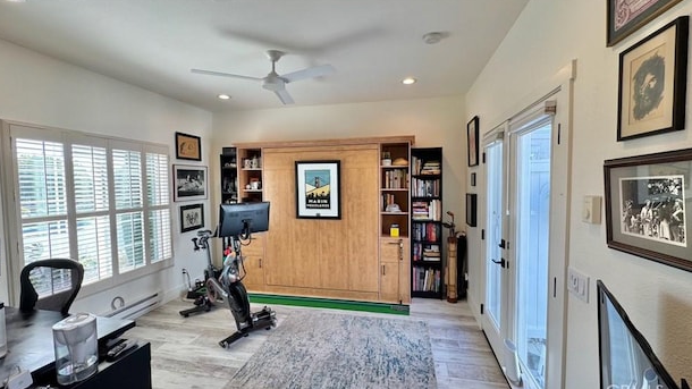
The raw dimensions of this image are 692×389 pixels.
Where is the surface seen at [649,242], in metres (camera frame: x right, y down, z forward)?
(0.96, 0.15, 0.93)

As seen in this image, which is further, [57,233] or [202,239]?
[202,239]

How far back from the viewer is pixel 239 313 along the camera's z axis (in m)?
3.15

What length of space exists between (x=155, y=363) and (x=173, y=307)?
4.35 feet

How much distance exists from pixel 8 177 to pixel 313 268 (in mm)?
3126

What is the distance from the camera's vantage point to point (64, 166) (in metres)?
2.88

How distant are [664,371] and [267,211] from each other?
3211mm

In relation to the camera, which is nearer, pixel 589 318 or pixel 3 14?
pixel 589 318

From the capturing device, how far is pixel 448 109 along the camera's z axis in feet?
13.9

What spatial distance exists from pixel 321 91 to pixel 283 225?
1.93 metres

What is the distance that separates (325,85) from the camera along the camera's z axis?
12.0 feet

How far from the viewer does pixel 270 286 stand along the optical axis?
4384mm

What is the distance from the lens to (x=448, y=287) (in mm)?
3997

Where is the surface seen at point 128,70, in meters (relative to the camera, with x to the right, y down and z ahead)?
(-2.26, -1.29, 3.15)

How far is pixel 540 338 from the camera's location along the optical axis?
84.7 inches

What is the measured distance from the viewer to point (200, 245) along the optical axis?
12.9 feet

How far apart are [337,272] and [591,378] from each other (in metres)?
3.13

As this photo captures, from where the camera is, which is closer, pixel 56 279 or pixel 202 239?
pixel 56 279

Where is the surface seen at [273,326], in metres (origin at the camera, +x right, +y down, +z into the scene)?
(-0.81, 1.49, 3.38)

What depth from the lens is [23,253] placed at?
2554 millimetres

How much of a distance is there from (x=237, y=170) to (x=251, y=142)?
0.48m

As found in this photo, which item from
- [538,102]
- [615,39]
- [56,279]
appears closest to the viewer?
[615,39]

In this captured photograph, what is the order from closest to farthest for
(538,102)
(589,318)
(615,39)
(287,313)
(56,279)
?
(615,39) → (589,318) → (538,102) → (56,279) → (287,313)
